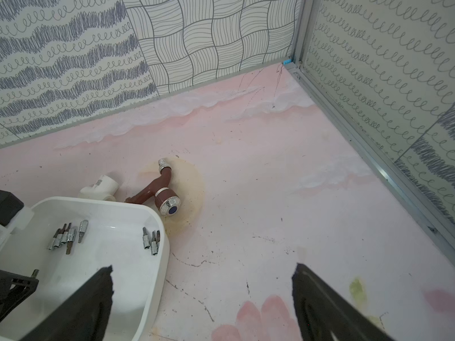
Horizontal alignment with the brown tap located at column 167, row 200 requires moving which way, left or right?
left

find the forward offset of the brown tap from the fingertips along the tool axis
185 mm

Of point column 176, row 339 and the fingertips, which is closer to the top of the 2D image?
the fingertips

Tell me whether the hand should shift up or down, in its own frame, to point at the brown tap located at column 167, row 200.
down

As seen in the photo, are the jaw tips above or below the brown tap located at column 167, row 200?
below

